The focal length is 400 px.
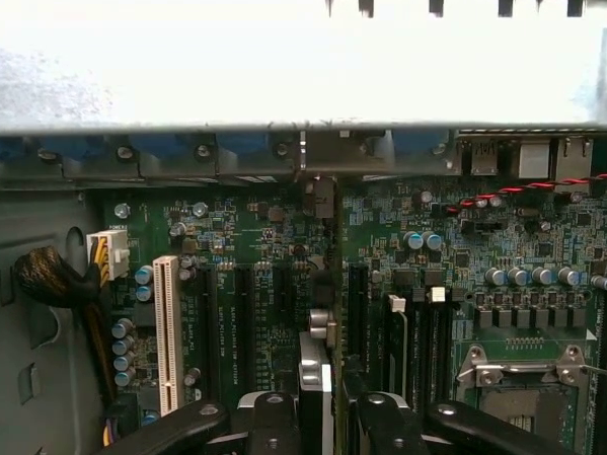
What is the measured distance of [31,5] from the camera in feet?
0.196

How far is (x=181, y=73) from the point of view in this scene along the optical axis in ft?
0.204

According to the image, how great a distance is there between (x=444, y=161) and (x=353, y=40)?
5.5 centimetres

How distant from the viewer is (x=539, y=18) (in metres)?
0.064

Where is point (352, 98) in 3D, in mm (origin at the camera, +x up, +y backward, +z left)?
(20, -64, -8)

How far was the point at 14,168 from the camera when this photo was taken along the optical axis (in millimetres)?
102

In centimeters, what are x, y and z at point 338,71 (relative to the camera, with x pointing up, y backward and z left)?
(2.5, -6.3, -0.6)

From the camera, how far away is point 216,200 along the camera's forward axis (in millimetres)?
212

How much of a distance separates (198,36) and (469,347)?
21.8 centimetres

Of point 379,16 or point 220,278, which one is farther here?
point 220,278

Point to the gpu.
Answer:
(315, 368)

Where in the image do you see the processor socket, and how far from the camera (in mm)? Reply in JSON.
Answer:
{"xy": [525, 377], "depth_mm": 224}

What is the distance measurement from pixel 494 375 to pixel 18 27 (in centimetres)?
24.6

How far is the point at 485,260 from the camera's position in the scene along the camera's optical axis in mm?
220

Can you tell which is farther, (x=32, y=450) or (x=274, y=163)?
(x=32, y=450)

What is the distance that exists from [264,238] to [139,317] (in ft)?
0.263

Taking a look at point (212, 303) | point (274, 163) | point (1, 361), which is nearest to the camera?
point (274, 163)

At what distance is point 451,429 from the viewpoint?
92 millimetres

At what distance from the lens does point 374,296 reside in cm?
21.9
